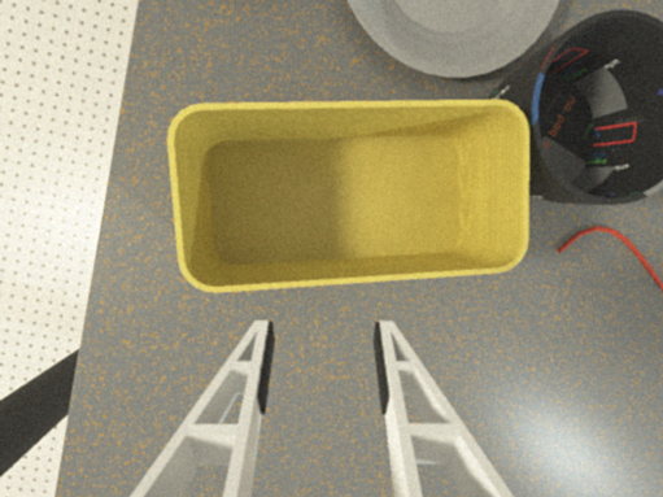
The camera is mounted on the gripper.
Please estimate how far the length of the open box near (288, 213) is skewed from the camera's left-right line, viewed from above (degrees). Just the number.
3

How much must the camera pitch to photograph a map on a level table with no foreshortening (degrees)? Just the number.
9

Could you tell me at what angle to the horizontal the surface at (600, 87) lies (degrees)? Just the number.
83

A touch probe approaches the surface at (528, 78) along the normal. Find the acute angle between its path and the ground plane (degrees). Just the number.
2

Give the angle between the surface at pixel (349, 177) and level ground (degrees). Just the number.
0

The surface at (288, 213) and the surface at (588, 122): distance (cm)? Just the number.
28

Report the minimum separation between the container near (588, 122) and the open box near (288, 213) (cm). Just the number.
1

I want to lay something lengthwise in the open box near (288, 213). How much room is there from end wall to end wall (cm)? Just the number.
22

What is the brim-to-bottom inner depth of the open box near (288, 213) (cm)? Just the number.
9

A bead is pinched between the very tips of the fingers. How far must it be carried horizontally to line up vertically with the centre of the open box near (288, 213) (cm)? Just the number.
6

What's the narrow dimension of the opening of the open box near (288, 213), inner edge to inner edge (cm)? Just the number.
10

